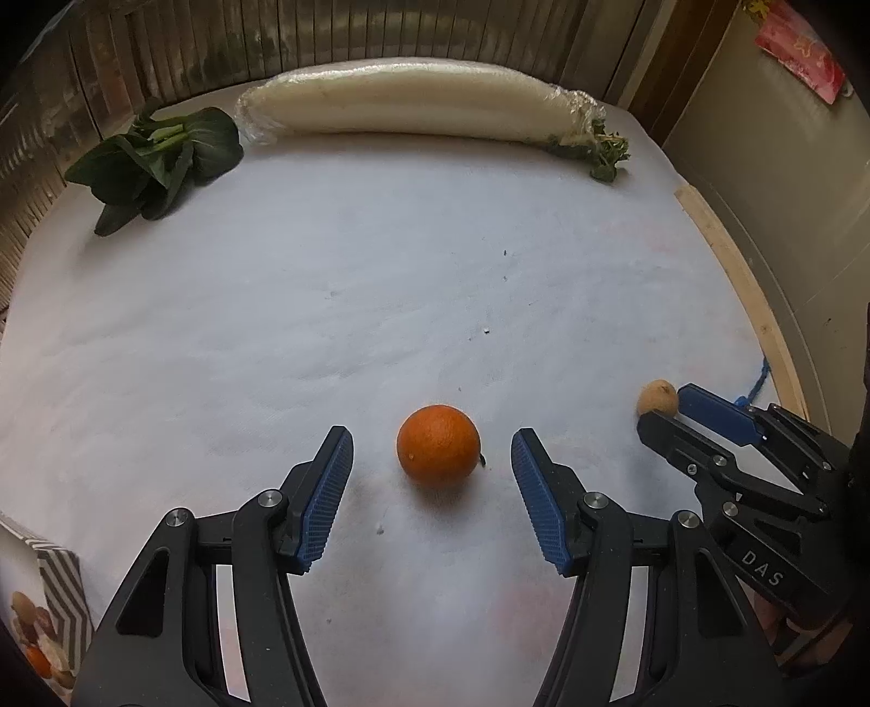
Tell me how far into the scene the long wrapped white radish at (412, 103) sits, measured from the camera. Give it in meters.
0.199 meters
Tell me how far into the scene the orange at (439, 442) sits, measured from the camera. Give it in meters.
0.113 meters
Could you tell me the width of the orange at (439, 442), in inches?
1.2 inches
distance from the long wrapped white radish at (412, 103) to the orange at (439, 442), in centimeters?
23.6 centimeters
